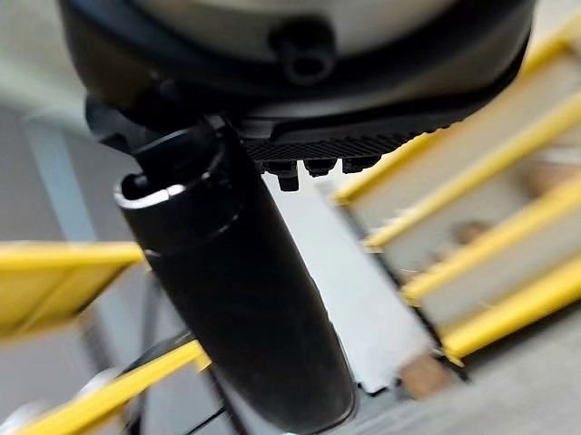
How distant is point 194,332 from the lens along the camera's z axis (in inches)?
2.65

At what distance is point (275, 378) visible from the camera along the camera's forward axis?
0.077 meters

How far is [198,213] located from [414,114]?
4.9cm

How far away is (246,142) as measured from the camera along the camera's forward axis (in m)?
0.061

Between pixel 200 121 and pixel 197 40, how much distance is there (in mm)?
13

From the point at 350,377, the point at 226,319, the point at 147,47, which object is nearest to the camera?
the point at 147,47

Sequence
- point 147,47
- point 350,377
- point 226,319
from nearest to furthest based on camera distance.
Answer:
point 147,47
point 226,319
point 350,377

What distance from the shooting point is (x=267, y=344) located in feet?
0.232

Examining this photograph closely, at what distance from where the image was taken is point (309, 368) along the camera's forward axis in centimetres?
7.8

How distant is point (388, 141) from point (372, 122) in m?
0.012

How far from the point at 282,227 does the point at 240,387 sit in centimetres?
4.8

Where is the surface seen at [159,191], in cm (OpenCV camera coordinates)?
(-2.6, -0.7, 5.4)

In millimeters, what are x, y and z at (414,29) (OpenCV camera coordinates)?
(20, -32, 44)

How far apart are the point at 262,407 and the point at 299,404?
0.036 feet

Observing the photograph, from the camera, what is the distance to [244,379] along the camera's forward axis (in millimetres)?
75

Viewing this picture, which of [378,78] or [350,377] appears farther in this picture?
[350,377]

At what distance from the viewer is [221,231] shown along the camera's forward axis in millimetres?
56

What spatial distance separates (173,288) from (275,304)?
0.024m

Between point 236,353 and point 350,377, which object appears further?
point 350,377

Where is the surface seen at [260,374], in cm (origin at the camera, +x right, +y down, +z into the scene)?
(-0.8, 4.1, 7.5)

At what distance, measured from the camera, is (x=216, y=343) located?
0.068 metres

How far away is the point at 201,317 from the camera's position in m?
0.063

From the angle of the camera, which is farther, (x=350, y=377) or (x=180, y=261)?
(x=350, y=377)
